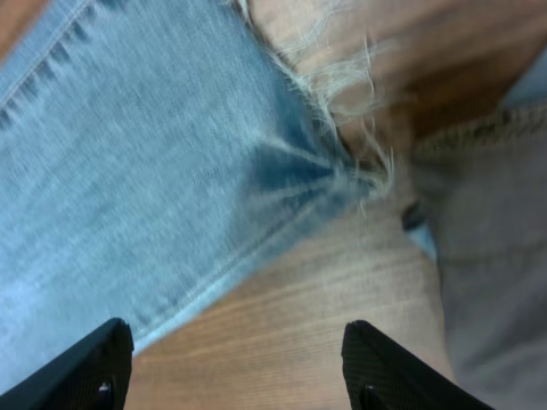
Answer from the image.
(1) How much do I need to move up or down, in my own frame, to center the gripper on the denim @ column 137, row 169? Give it in millimeters.
Solution: Up: 16 millimetres
(2) Would the gripper still be short of the denim @ column 137, row 169 after advancing 40 millimetres in the direction it points?
Solution: Yes
(3) How far does the denim @ column 137, row 169 sit to either side of the jaws? Give it in millimeters.
Solution: Left: 45 millimetres
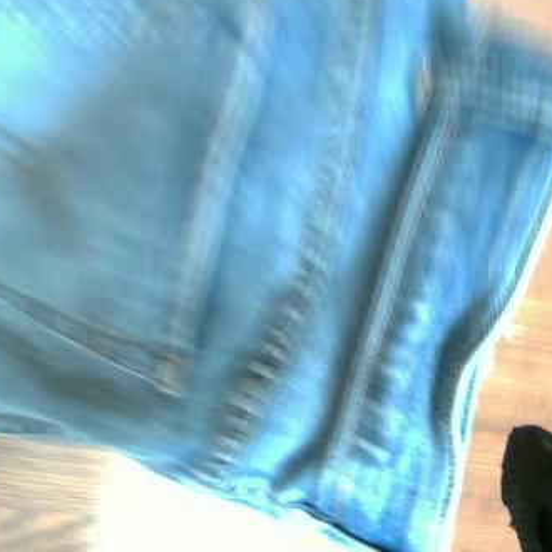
(4) How much do I need to move up or down, in my own frame, to center the gripper on the denim @ column 265, row 143? Give it in millimeters.
Solution: Up: 6 millimetres
(5) Would the gripper still be short of the denim @ column 265, row 143 after advancing 450 millimetres in the direction it points?
Solution: No
(6) How far does the denim @ column 265, row 143 sit to either side of the jaws? Give it in millimeters.
Solution: Right: 8 millimetres
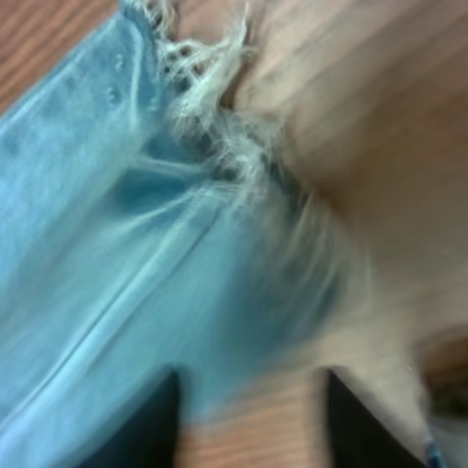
(7) Would the gripper still be short of the denim @ column 77, row 272 after advancing 49 millimetres in the direction it points?
Solution: Yes
(8) How far does the denim @ column 77, row 272 sit to either side of the jaws? Give it in millimeters.
Solution: Left: 76 millimetres
